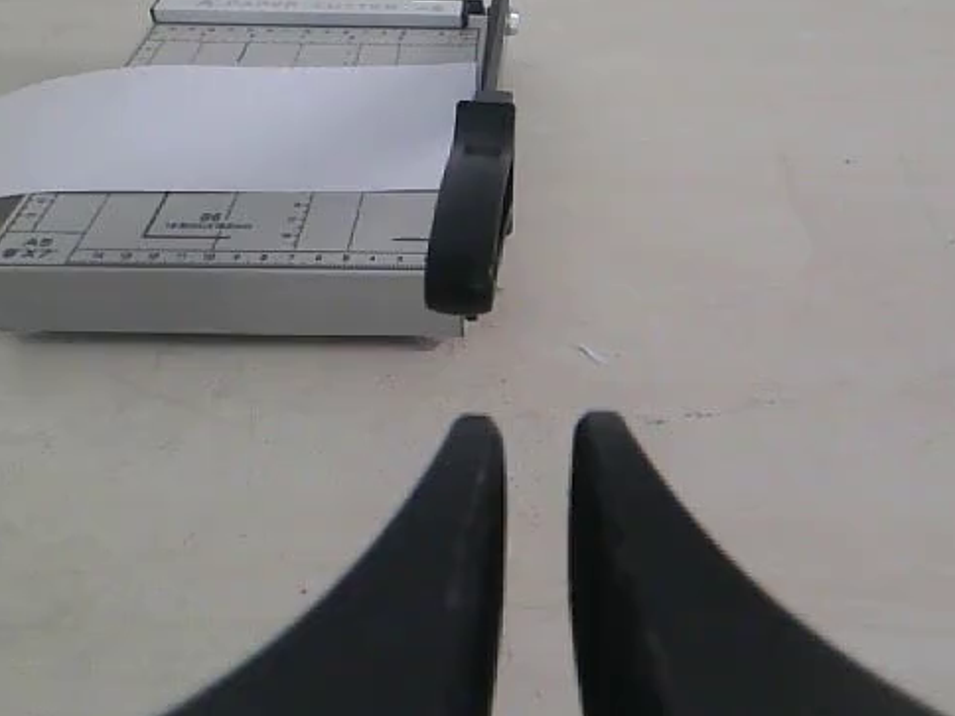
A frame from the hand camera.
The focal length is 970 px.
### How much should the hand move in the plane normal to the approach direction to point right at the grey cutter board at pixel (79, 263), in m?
Left 0.166 m / down 0.067 m

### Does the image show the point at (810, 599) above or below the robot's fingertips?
Below

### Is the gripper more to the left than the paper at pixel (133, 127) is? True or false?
False

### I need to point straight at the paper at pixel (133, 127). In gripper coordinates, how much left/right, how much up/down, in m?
Left 0.177 m / down 0.039 m

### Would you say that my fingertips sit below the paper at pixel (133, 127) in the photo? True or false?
True

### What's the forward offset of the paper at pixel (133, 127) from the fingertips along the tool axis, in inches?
About 12.6 in

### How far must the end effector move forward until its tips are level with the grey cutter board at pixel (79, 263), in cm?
About 23.1 cm

